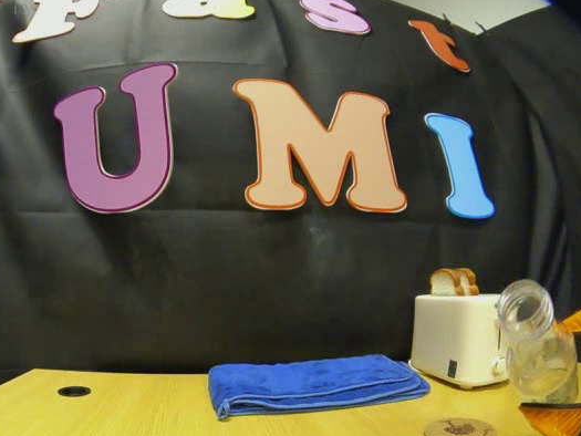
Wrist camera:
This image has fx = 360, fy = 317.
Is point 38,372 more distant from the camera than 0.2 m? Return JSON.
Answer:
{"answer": true}
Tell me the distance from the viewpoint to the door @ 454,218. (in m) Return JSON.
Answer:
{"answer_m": null}
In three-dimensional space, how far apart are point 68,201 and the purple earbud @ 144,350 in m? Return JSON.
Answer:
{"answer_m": null}
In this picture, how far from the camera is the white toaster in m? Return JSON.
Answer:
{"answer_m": 0.51}
